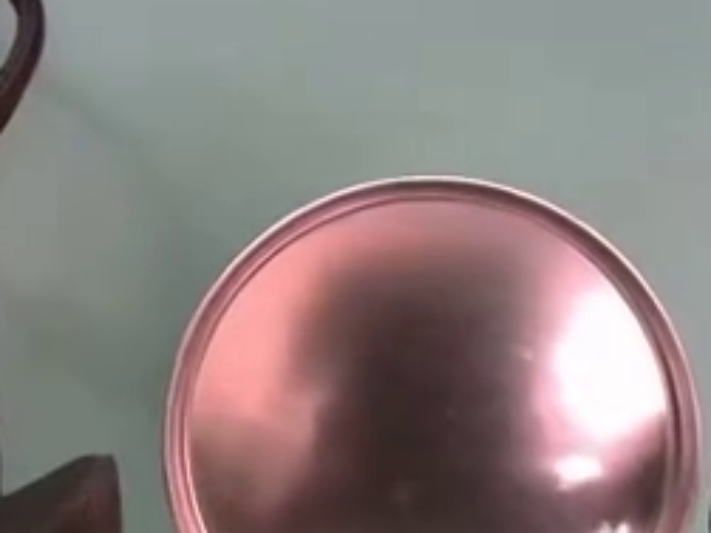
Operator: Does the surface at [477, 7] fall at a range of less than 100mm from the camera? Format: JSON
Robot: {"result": false}
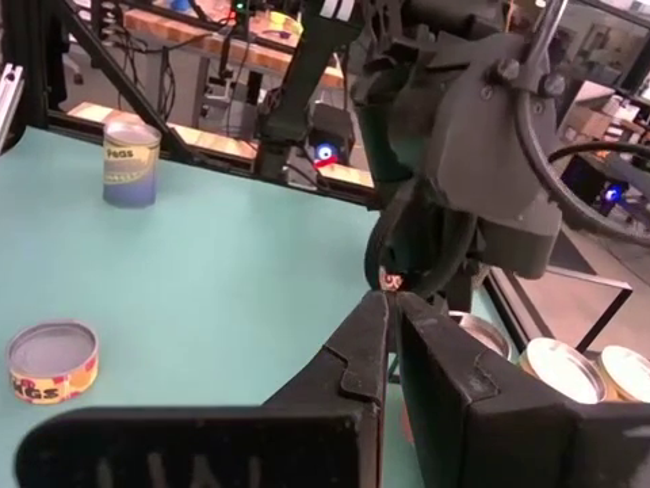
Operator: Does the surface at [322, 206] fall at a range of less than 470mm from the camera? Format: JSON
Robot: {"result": false}
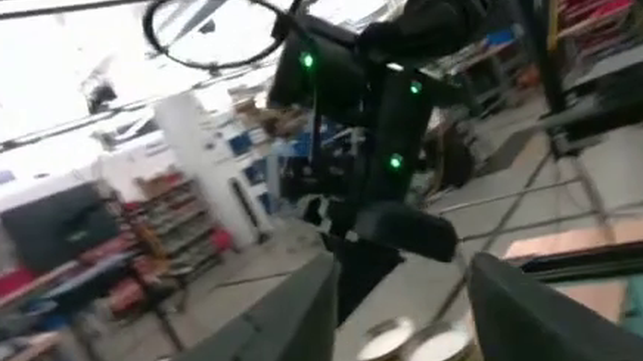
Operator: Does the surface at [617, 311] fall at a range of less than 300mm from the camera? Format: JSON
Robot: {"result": false}
